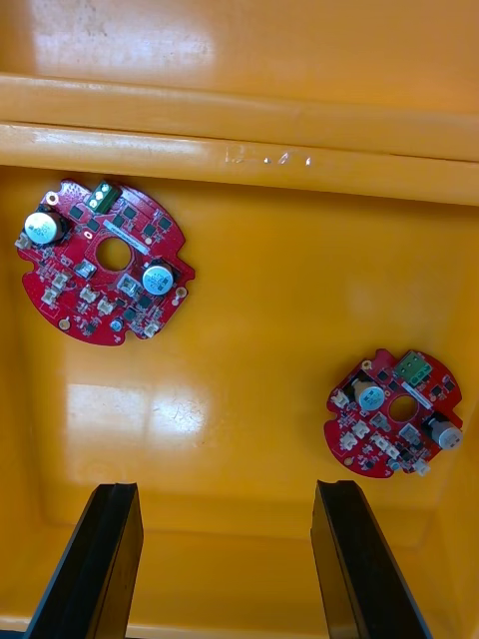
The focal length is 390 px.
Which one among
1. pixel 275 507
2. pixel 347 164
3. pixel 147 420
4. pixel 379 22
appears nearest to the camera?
pixel 347 164

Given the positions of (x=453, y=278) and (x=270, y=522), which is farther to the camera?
(x=270, y=522)

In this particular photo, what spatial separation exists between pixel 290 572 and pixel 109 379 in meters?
0.196

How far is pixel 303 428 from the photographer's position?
10.47 inches

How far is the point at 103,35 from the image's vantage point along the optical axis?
0.601 ft

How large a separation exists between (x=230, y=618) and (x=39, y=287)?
0.808ft

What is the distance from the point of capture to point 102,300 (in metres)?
0.220

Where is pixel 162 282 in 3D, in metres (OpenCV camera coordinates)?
(-0.036, -0.015, 0.208)

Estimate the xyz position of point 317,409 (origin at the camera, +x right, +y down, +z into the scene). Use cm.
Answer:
(5.8, 6.6, 26.0)

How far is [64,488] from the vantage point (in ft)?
0.957

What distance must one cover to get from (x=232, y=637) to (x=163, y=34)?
351 millimetres

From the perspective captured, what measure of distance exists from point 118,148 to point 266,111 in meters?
0.055

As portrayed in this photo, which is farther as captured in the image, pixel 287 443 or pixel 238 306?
pixel 287 443

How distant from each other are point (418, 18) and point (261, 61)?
0.073 meters

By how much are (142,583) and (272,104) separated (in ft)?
1.022

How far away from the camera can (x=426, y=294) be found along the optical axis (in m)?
0.229

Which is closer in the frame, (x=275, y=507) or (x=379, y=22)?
(x=379, y=22)

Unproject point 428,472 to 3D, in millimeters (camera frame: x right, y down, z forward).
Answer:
(143, 117, 279)

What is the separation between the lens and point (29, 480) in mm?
278

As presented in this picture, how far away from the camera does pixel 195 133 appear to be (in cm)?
14.0

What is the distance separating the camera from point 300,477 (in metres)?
0.282

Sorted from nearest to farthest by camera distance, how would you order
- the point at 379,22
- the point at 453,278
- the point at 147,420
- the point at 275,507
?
the point at 379,22 → the point at 453,278 → the point at 147,420 → the point at 275,507

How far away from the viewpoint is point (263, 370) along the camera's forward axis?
249 millimetres
